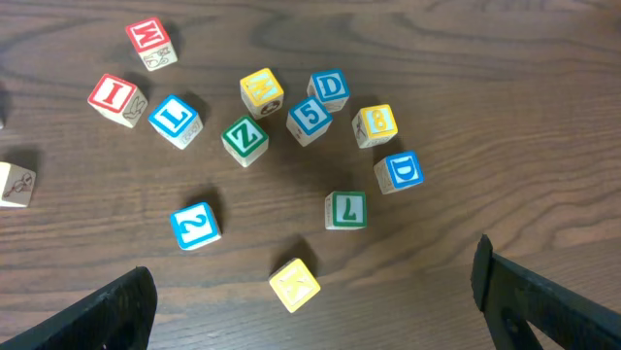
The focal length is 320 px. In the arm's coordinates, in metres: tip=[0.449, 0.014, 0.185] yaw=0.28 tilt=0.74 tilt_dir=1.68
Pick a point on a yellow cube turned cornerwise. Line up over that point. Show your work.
Yellow cube turned cornerwise: pixel (294, 283)
Going straight down, the gripper lands at: (277, 278)
Error right in the image ≈ 0.013 m
Error up in the image ≈ -0.004 m
Image right, in the arm's axes = (cos(yaw), sin(yaw)) = (cos(0.28), sin(0.28)) = (0.961, 0.276)
Image up, in the arm's axes = (-sin(yaw), cos(yaw)) = (-0.276, 0.961)
Move = error right · image right + error up · image up = 0.013 · (0.961, 0.276) + (-0.004) · (-0.276, 0.961) = (0.014, 0.000) m
Target = tip + move = (0.449, 0.014) + (0.014, 0.000) = (0.463, 0.014) m
Length of the move = √(0.014² + 0.000²) = 0.014 m
Lined up before the move (within 0.02 m)? 0.014 < 0.02, so yes
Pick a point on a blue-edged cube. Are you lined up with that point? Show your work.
Blue-edged cube: pixel (192, 220)
Going straight down, the gripper lands at: (277, 278)
Error right in the image ≈ -0.069 m
Error up in the image ≈ 0.044 m
Image right, in the arm's axes = (cos(yaw), sin(yaw)) = (cos(0.28), sin(0.28)) = (0.961, 0.276)
Image up, in the arm's axes = (-sin(yaw), cos(yaw)) = (-0.276, 0.961)
Move = error right · image right + error up · image up = -0.069 · (0.961, 0.276) + 0.044 · (-0.276, 0.961) = (-0.078, 0.023) m
Target = tip + move = (0.449, 0.014) + (-0.078, 0.023) = (0.371, 0.037) m
Length of the move = √((-0.078)² + 0.023²) = 0.081 m
Lined up (within 0.02 m)? 0.081 ≥ 0.02, so no
